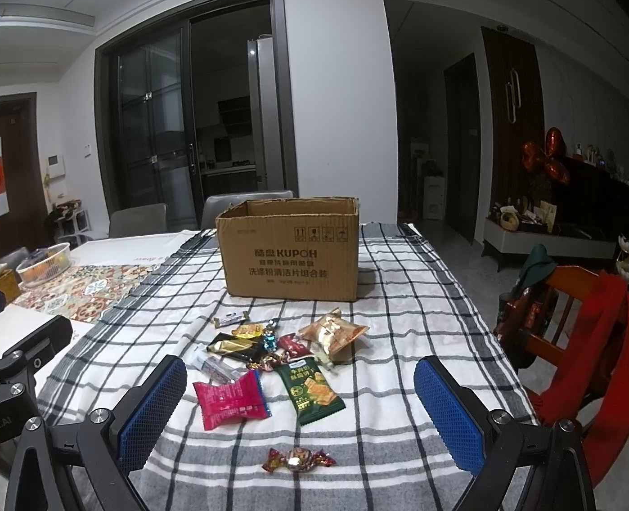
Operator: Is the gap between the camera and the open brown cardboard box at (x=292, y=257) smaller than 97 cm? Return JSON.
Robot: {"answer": true}
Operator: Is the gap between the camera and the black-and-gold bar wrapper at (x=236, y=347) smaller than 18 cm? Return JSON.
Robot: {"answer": false}
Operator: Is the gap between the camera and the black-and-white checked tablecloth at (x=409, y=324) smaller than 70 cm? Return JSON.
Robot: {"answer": true}
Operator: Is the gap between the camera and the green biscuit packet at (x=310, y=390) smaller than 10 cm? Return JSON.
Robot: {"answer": false}
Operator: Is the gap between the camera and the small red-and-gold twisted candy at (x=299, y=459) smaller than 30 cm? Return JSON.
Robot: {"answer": true}
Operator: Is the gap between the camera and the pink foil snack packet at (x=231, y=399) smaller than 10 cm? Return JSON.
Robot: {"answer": false}
